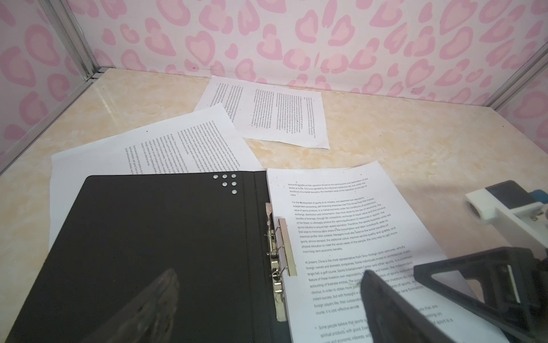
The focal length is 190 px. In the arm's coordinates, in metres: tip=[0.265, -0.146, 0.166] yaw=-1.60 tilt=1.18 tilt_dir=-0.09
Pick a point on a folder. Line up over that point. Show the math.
Folder: at (157, 236)
Where the gripper would land: (246, 320)
Offset right in the picture ≈ -0.121 m
Offset up in the picture ≈ 0.083 m
Picture right, in the arm's axes = (cos(yaw), sin(yaw)) = (cos(-1.60), sin(-1.60)) = (-0.029, -1.000)
Picture up, in the arm's axes = (-sin(yaw), cos(yaw)) = (1.000, -0.029)
Move = offset right × picture right + offset up × picture up = -0.121 × (-0.029, -1.000) + 0.083 × (1.000, -0.029) = (0.087, 0.119) m
Target = tip + move = (0.265, -0.146) + (0.087, 0.119) = (0.352, -0.027) m
Distance to move = √(0.087² + 0.119²) = 0.147 m
Lined up before moving (within 0.02 m)? 0.147 ≥ 0.02, so no
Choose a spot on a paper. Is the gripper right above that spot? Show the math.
Paper: at (271, 112)
Where the gripper would land: (246, 320)
Offset right in the picture ≈ 0.036 m
Offset up in the picture ≈ 0.367 m
Picture right, in the arm's axes = (cos(yaw), sin(yaw)) = (cos(-1.60), sin(-1.60)) = (-0.029, -1.000)
Picture up, in the arm's axes = (-sin(yaw), cos(yaw)) = (1.000, -0.029)
Move = offset right × picture right + offset up × picture up = 0.036 × (-0.029, -1.000) + 0.367 × (1.000, -0.029) = (0.366, -0.047) m
Target = tip + move = (0.265, -0.146) + (0.366, -0.047) = (0.631, -0.193) m
Distance to move = √(0.366² + (-0.047)²) = 0.369 m
Lined up (within 0.02 m)? 0.369 ≥ 0.02, so no
